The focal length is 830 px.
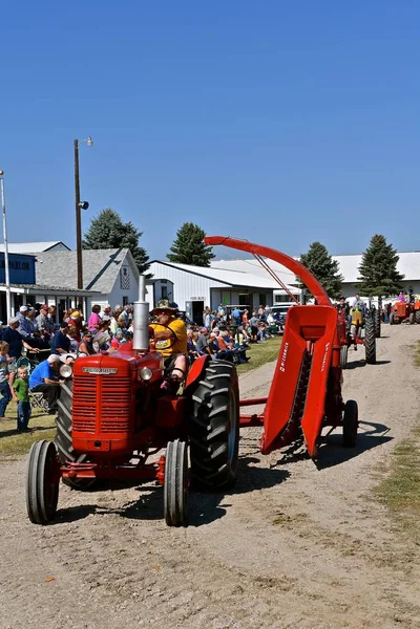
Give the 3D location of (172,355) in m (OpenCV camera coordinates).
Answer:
(-0.40, 0.45, 9.02)

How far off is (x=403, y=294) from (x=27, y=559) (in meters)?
47.0

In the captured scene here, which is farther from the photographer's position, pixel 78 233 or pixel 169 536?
pixel 78 233

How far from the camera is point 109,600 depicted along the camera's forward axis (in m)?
5.32

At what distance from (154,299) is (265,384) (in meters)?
29.1

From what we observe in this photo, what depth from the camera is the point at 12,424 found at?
13.4 m

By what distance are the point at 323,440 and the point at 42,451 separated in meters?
5.43

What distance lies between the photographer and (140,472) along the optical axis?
7.33 metres

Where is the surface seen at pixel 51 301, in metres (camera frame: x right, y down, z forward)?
(-6.95, -0.58, 36.59)

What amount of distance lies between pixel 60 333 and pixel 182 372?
851 centimetres

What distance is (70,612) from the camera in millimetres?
5125

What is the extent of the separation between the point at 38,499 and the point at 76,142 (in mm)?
30585

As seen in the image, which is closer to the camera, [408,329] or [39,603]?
[39,603]

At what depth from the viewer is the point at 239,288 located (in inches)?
2184

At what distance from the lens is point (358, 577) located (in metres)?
5.73

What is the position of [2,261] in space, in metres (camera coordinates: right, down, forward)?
(-8.01, -2.05, 32.16)

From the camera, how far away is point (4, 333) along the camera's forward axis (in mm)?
16281

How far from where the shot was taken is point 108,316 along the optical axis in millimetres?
24938

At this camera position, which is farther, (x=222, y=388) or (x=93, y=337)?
(x=93, y=337)

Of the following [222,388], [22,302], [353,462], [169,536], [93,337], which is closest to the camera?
[169,536]

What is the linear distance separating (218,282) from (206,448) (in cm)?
4553

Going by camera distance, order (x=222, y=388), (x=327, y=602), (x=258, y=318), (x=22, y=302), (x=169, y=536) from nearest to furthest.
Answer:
(x=327, y=602) → (x=169, y=536) → (x=222, y=388) → (x=22, y=302) → (x=258, y=318)

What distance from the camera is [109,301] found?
44.5 meters
